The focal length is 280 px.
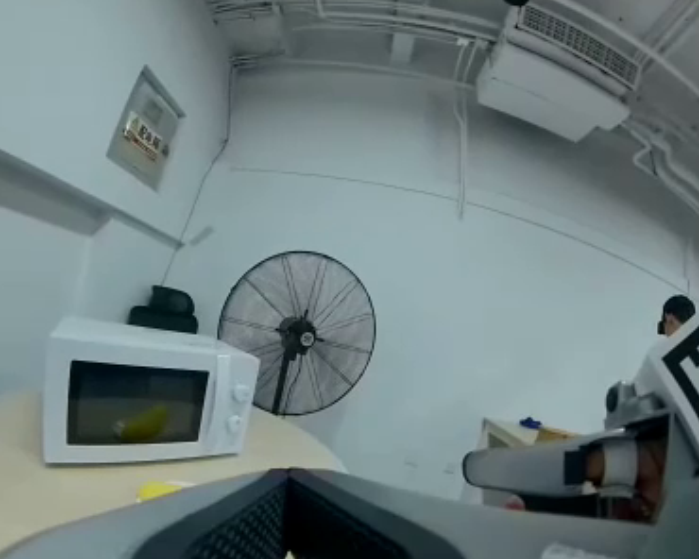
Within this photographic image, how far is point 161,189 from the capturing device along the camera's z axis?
1.447m

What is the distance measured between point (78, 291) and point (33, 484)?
1.209 metres

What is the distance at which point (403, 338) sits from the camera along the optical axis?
1803 mm

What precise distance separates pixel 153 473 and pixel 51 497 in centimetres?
20.2

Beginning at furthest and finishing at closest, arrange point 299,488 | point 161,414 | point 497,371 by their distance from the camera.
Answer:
point 497,371
point 161,414
point 299,488

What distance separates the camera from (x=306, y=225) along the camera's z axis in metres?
1.897

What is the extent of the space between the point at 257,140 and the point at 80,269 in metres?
1.522

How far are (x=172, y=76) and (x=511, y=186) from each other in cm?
230.6

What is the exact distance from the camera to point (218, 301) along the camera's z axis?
1762 millimetres

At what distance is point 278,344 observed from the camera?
127.7 cm

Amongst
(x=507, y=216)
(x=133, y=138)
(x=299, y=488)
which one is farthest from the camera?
(x=507, y=216)

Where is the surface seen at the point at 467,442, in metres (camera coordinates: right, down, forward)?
(0.841, 1.049, 1.722)

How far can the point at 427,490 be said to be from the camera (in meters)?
1.652

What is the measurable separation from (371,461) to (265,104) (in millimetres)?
2723

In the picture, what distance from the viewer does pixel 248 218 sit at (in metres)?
1.889

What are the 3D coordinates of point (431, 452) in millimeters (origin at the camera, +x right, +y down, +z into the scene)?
(592, 1107, 1695)

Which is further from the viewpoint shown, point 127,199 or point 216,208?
point 216,208

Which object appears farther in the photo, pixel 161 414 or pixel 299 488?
pixel 161 414

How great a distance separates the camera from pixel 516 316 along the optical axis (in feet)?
6.191

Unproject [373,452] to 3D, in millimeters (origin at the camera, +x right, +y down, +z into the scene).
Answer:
(197, 1106, 1668)

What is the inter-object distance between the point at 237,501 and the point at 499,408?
7.087ft

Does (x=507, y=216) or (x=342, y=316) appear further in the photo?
(x=507, y=216)

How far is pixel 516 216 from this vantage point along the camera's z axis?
6.606ft
